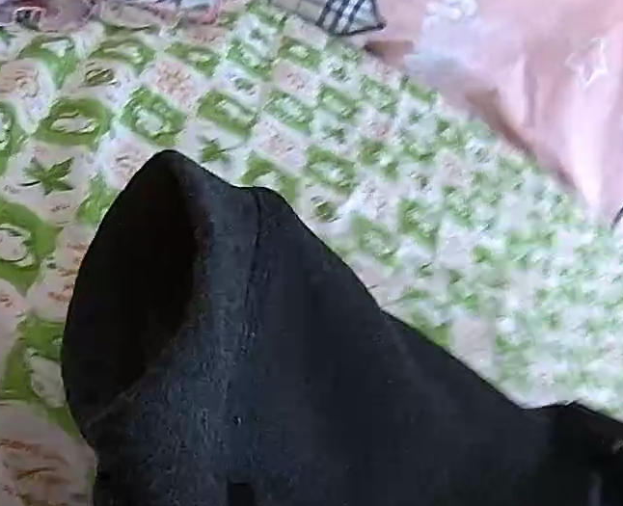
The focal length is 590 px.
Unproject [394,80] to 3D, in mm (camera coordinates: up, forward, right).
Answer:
(167, 558, 85)

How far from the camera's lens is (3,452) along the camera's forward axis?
15.5 centimetres

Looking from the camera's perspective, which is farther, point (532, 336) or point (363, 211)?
point (532, 336)

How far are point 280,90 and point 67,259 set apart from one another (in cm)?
26.3

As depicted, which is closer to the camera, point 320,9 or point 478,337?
point 478,337

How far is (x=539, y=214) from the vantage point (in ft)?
1.886

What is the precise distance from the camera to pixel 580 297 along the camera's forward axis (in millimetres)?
554

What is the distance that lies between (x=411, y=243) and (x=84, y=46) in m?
0.254

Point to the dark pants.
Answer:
(284, 393)

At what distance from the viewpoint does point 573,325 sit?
51.9 centimetres

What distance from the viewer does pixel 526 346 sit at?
0.427 meters

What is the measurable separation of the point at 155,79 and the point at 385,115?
0.224 metres

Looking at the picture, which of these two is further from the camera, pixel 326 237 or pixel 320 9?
pixel 320 9

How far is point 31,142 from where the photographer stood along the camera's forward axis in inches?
10.31

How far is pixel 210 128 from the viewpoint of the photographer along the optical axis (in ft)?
1.190

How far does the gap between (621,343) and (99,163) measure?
0.538 m

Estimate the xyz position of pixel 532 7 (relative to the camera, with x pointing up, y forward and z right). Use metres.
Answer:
(0.253, 0.544, 0.235)

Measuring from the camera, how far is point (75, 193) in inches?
10.09
